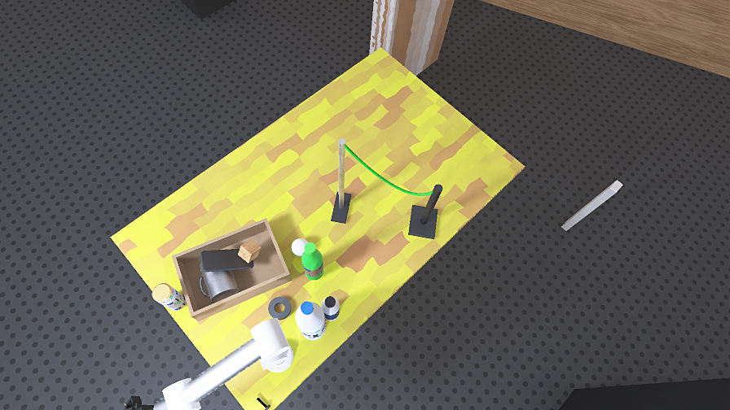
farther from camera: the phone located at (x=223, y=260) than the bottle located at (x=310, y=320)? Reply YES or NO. YES.
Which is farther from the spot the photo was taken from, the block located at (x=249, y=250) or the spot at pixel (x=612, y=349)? My answer is the spot at pixel (x=612, y=349).
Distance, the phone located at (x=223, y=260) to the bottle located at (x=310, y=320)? Around 0.37 m.
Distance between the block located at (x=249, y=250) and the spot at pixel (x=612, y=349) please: About 1.86 m, straight-line.
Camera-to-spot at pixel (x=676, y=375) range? 2.14 m, roughly.
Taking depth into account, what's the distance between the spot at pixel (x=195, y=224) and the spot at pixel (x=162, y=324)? ~0.92 m
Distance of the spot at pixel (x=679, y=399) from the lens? The depth is 1.37 m.
